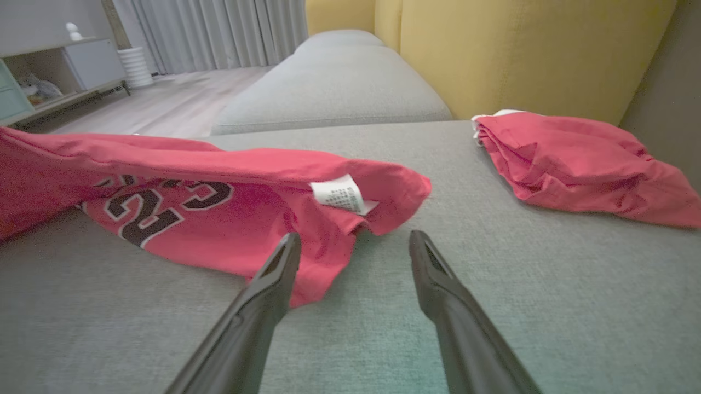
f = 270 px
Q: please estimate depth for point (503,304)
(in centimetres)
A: Approx. 15.6 centimetres
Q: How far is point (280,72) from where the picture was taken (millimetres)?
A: Approx. 848 millimetres
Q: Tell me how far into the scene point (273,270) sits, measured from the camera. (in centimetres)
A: Approx. 9.1 centimetres
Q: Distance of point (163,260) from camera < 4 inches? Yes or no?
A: No
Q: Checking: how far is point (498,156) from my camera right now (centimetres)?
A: Approx. 25.6 centimetres
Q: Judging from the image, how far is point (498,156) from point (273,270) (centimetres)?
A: Approx. 24.7 centimetres
